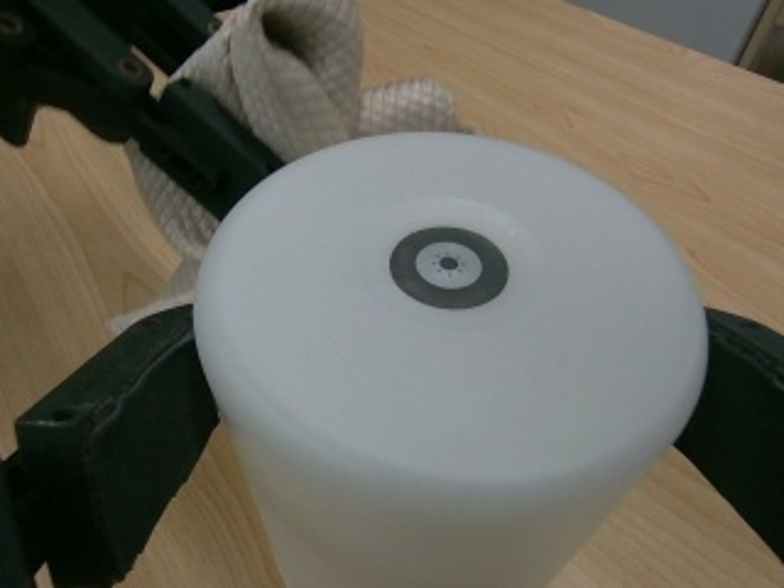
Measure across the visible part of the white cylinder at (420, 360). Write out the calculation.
True span ≈ 6.1 cm
Edge pixels: (202, 360), (704, 360)
Span in pixels = 704 - 202 = 502 px
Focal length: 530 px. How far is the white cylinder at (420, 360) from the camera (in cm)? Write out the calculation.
Distance from the camera = focal length × true span / span in pixels = 530 × 6.1 / 502 = 6.4 cm
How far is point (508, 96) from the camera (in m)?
0.379
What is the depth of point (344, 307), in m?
0.065
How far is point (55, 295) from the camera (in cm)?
24.0
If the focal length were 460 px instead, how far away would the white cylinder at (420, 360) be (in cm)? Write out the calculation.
Distance from the camera = focal length × true span / span in pixels = 460 × 6.1 / 502 = 5.6 cm
